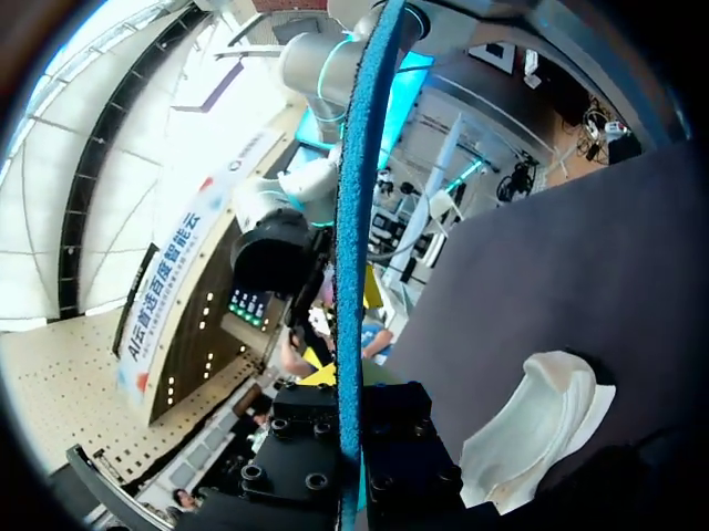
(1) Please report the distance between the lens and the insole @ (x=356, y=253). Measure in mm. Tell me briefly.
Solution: I'd say 54 millimetres.
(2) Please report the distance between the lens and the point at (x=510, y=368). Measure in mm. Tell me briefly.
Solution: I'd say 288 millimetres.
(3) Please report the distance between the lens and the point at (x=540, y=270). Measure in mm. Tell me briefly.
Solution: I'd say 314 millimetres.
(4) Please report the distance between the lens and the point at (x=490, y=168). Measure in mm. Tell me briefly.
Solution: I'd say 2504 millimetres.
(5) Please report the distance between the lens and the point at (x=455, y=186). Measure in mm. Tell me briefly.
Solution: I'd say 3782 millimetres.
